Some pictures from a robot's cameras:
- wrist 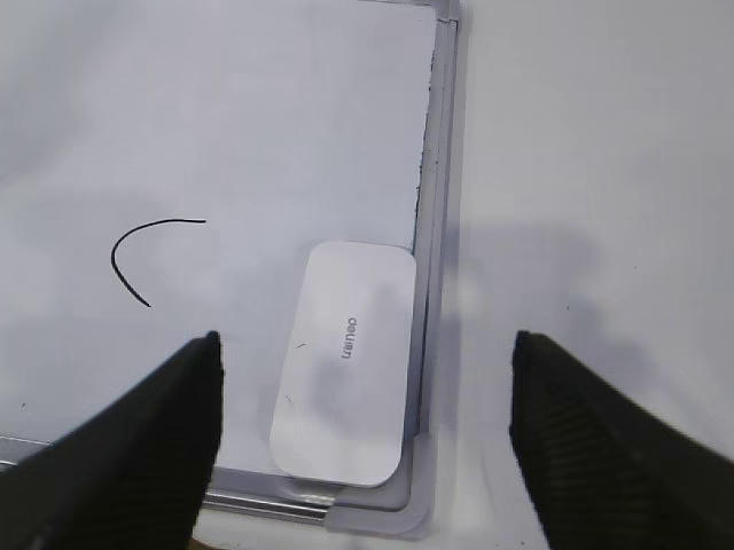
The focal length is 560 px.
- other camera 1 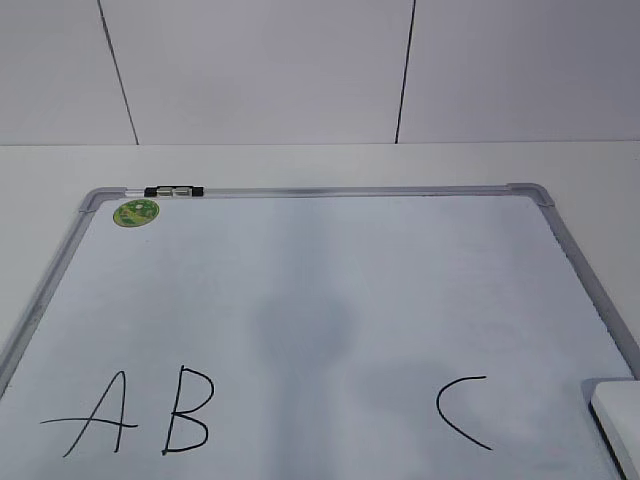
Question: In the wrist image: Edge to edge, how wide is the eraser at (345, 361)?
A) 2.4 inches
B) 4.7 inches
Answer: A

